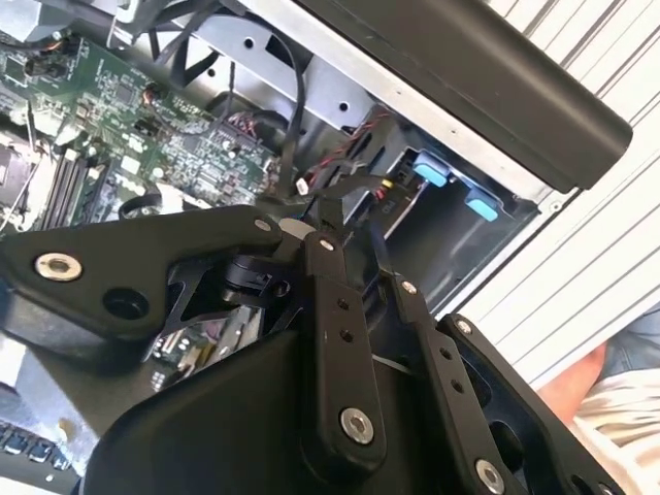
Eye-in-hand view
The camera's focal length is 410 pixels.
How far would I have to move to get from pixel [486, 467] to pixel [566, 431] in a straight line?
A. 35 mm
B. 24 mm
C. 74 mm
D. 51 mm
A
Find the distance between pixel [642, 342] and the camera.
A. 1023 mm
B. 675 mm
B
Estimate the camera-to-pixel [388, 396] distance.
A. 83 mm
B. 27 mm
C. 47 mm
A
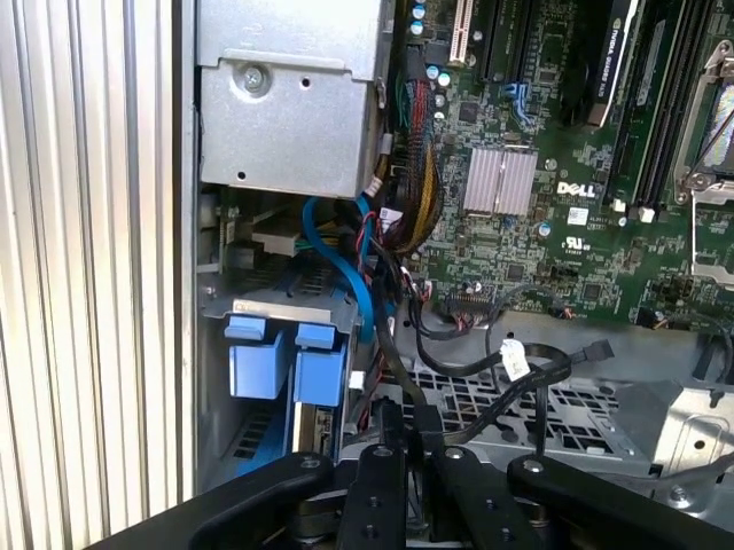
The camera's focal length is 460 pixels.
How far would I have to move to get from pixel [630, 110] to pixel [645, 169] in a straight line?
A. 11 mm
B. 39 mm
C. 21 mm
B
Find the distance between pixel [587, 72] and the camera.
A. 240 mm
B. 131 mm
A
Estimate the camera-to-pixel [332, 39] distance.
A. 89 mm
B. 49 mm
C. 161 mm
C
